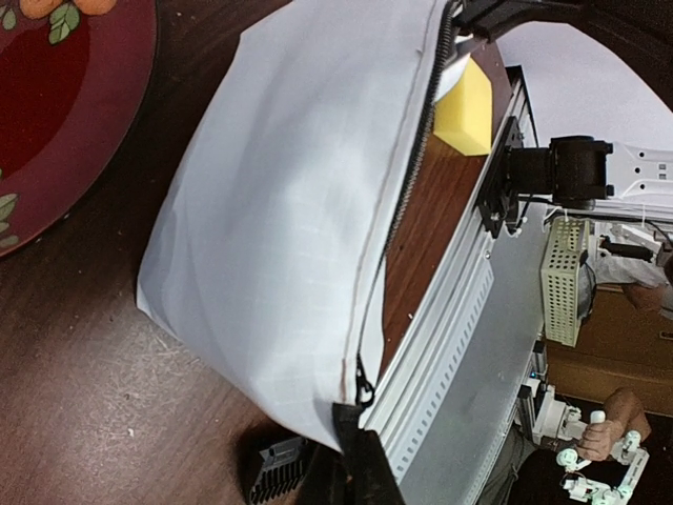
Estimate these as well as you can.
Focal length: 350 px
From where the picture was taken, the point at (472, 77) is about 28.6cm away.
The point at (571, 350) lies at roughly 224.9cm from the camera.
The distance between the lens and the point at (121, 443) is 13.0cm.
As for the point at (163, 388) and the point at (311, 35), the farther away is the point at (163, 388).
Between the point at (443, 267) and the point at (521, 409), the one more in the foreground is the point at (443, 267).
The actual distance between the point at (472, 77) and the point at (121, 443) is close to 37.6cm.
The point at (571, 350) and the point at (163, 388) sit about 282.2cm from each other.
